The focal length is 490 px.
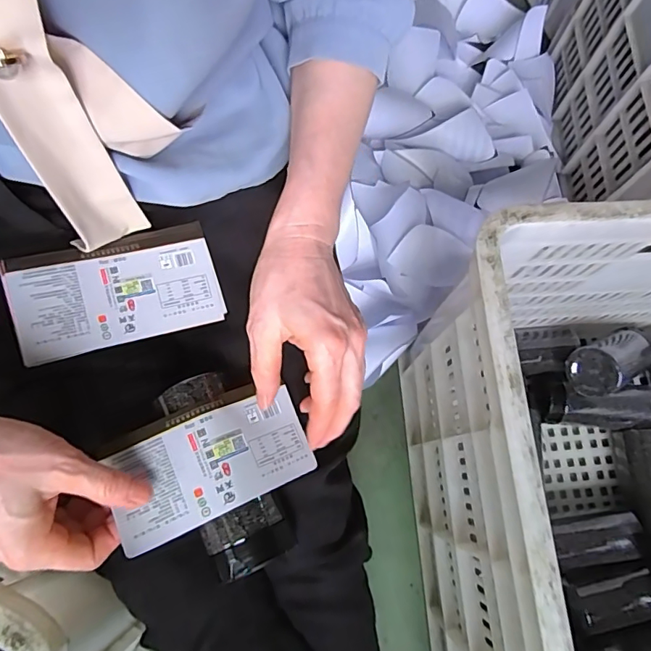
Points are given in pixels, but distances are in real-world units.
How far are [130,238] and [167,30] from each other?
7.29 inches

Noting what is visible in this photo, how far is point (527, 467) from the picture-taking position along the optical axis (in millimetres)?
319

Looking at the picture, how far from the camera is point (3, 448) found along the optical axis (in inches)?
11.26

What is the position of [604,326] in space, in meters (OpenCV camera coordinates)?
(0.401, 0.001, 0.705)

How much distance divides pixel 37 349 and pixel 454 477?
0.382 meters

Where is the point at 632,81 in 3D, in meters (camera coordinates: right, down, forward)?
(0.387, -0.308, 0.614)

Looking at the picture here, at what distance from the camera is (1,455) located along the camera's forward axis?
0.930 ft

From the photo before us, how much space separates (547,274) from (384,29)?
27.3 cm

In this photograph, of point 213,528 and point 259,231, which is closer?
point 213,528

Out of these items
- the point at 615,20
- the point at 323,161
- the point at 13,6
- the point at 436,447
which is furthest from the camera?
the point at 615,20

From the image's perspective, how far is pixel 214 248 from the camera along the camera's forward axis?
16.73 inches

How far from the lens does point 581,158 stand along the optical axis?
73.5cm

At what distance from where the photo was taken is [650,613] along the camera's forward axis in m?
0.560

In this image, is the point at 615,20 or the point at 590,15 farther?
the point at 590,15

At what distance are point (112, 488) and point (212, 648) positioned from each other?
0.511 ft

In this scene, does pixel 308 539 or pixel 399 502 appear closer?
pixel 308 539

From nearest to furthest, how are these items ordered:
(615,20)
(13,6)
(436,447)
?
(13,6)
(436,447)
(615,20)

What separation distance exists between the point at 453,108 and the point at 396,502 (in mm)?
599

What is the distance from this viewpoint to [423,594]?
2.005 feet

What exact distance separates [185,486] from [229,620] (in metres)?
0.119

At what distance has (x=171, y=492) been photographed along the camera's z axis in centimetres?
35.0

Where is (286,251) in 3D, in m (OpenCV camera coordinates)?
(-0.027, -0.051, 0.340)

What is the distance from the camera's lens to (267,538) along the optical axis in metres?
0.363
